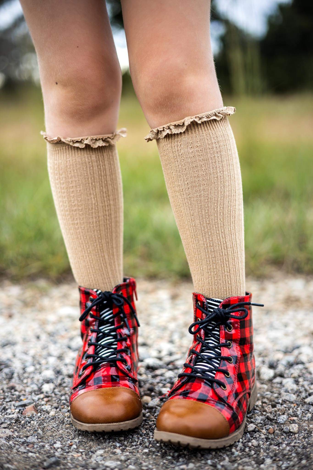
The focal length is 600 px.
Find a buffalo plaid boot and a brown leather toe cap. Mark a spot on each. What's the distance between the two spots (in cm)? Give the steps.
Buffalo plaid boot: at (213, 377), depth ≈ 73.2 cm
Brown leather toe cap: at (192, 419), depth ≈ 68.9 cm
Offset in the image plane ≈ 4.7 cm
Depth offset = 73.2 - 68.9 = 4.3 cm
Total distance = √(offset in the image plane² + depth offset²) = √(4.7² + 4.3²) = 6.4 cm
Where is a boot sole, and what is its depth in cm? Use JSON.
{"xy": [207, 442], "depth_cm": 69.1}
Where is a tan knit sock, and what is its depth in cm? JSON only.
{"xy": [206, 199], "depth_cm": 73.6}
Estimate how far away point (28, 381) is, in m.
0.908
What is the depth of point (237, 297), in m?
0.758
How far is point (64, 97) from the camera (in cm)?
77.8
